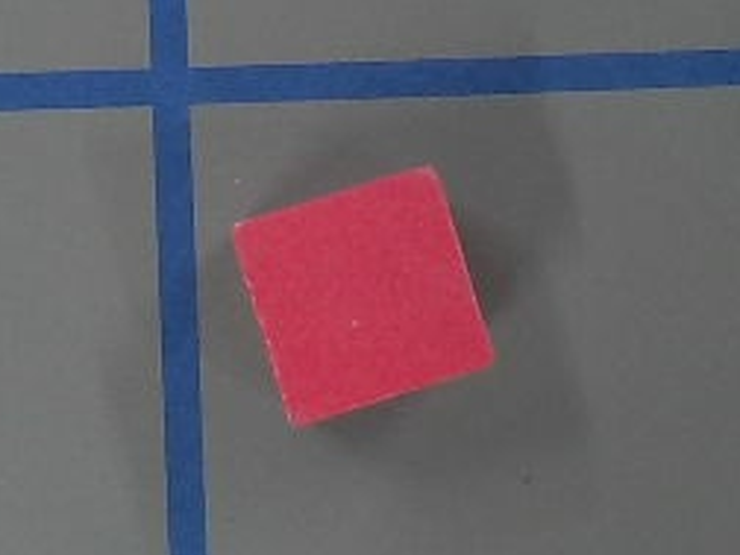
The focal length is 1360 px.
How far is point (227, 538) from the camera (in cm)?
36.0
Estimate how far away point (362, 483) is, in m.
0.36
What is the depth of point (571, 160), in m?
0.36
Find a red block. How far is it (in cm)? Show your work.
Pixel: (365, 300)
Opposite edges: (263, 327), (465, 264)
Size in the image = sqrt((465 - 263)^2 + (327 - 264)^2) = 212 px
Actual size ≈ 4.8 cm
Depth = focal length * actual size / size in the image = 1360 * 4.8 / 212 = 30.8 cm
